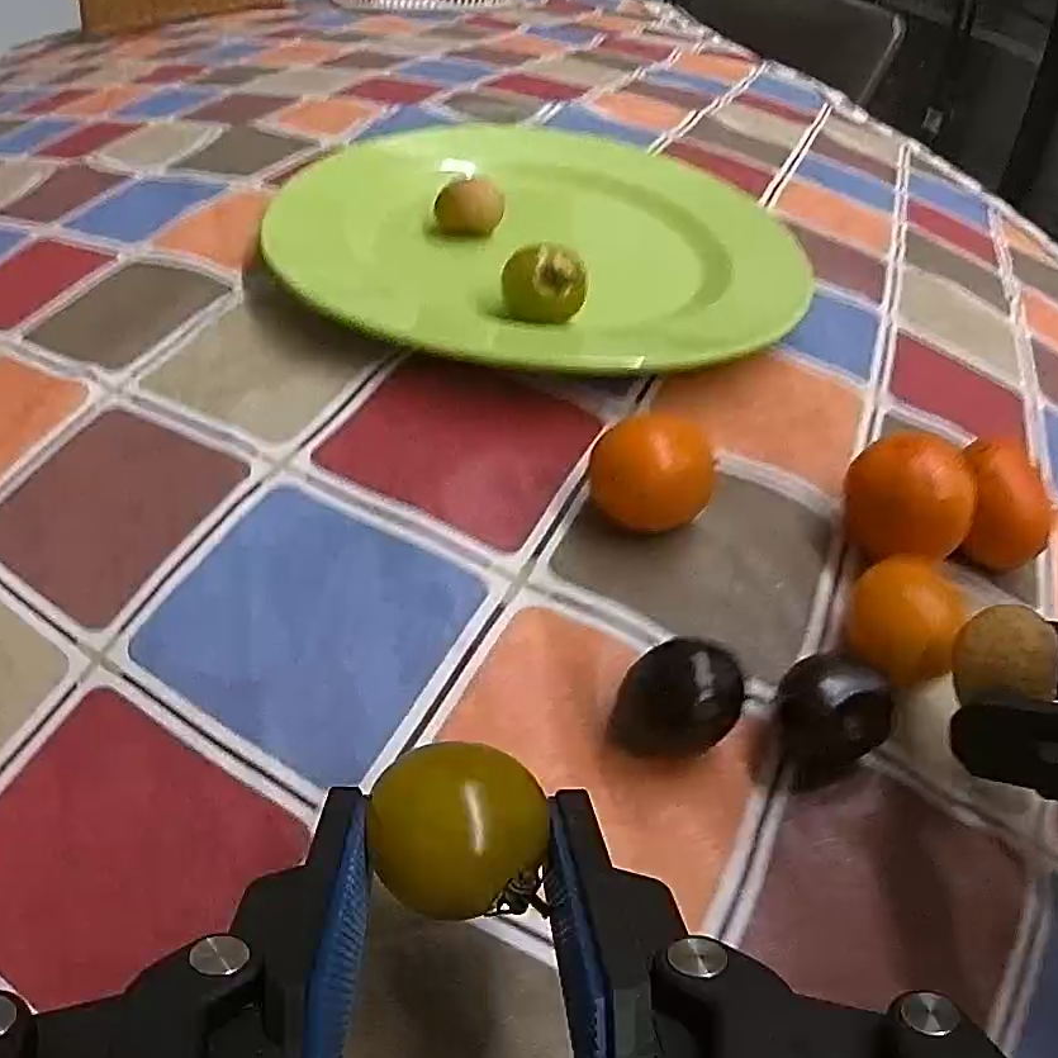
Suppose someone stood far beyond both objects, looking straight back toward the camera. Which would be nearer to them, the smooth yellow-green tomato at pixel (454, 819) or the yellow-green fruit at pixel (545, 281)?

the yellow-green fruit

Would a person facing the camera need to reach to their left to get the colourful checked cloth at pixel (4, 607)?

no

If this photo were placed immediately to the left of another photo, would the green plate at pixel (701, 276) be closer to the join than to this photo's outer edge?

yes

Which fits the blank to make this false, farther from or closer to: 'the yellow-green fruit at pixel (545, 281) is ___ the camera than the smooth yellow-green tomato at pixel (454, 819)'?

closer to

